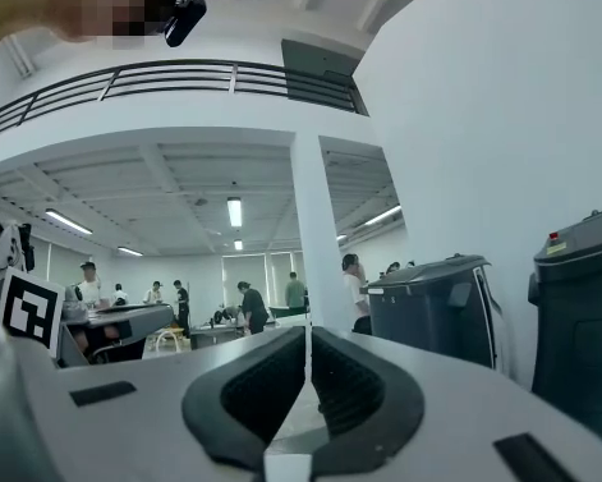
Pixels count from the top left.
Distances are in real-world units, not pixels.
Straight-line distance, the spot at (477, 262) to the spot at (409, 174)?
Roughly 1.11m.
Say the depth of the spot at (477, 262).
Roughly 0.75m.
From where this photo was taken, how far away is the spot at (308, 141)?
Roughly 1.58m.
